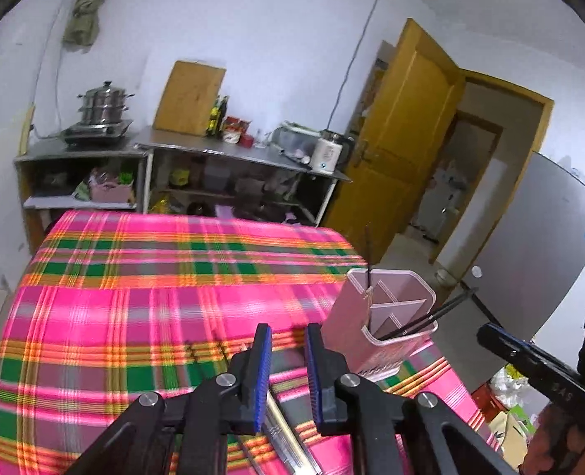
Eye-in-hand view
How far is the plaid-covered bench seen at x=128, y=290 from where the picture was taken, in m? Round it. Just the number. 0.32
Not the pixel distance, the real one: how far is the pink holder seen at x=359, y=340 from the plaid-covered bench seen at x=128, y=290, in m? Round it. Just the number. 0.34
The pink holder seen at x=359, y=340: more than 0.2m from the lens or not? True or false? True
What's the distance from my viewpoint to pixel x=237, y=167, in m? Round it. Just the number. 1.53
